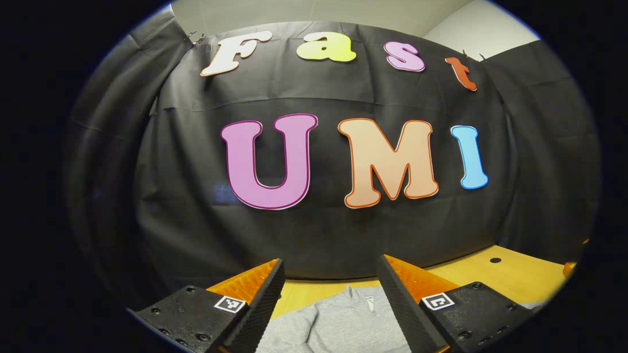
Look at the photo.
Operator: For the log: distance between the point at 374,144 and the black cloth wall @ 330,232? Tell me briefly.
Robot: They're about 346 millimetres apart.
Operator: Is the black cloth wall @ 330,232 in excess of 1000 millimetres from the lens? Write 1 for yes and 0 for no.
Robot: 0
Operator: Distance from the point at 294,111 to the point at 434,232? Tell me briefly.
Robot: Roughly 663 millimetres.
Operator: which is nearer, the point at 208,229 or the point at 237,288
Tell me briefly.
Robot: It's the point at 237,288.
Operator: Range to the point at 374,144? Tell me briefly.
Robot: Roughly 540 millimetres.
